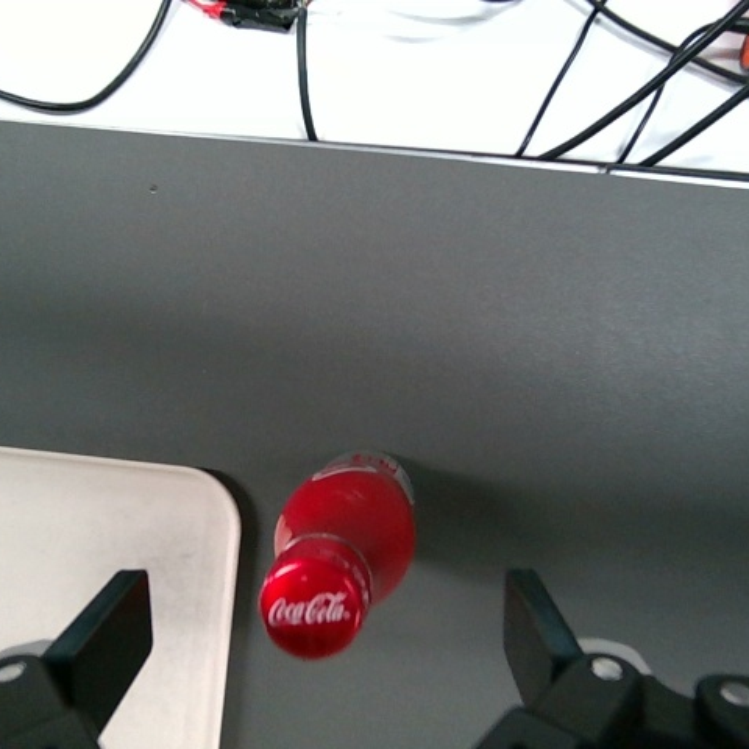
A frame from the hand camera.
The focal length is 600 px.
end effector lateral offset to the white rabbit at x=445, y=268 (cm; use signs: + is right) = white rabbit not found
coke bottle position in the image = x=337, y=554
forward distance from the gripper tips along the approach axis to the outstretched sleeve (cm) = outstretched sleeve not visible
